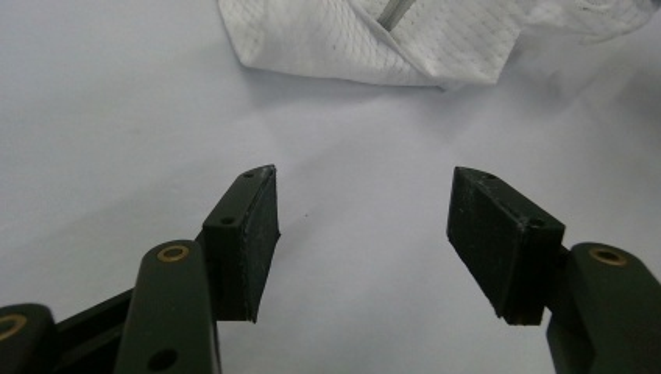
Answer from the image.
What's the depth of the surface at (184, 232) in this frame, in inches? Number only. 5.2
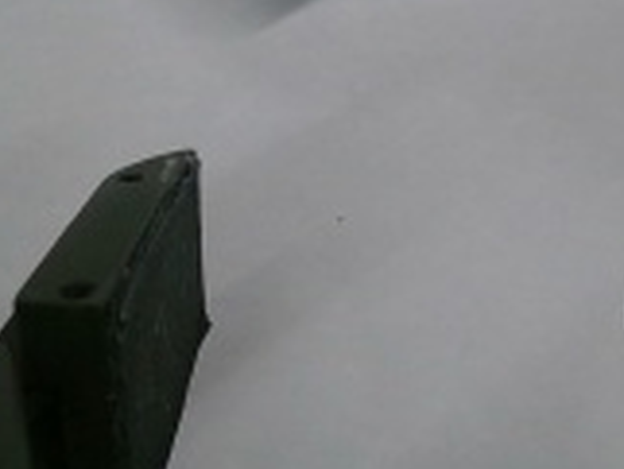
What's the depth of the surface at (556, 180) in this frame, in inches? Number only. 6.8
